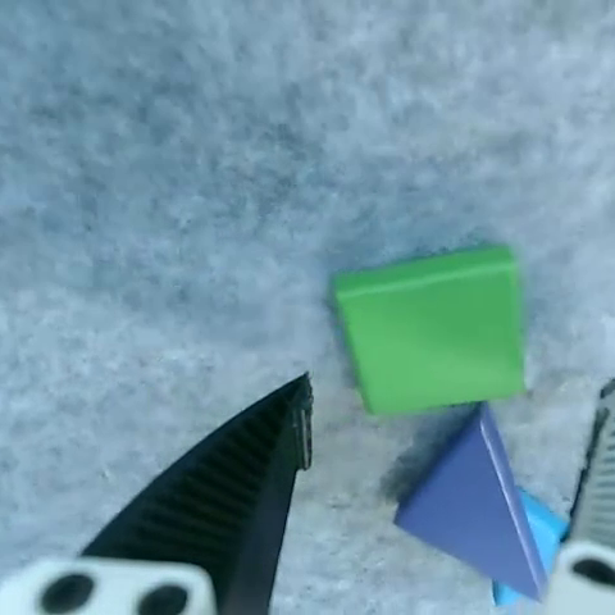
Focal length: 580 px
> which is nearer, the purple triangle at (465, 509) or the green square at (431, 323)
The green square
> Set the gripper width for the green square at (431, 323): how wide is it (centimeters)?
Approximately 3.4 cm
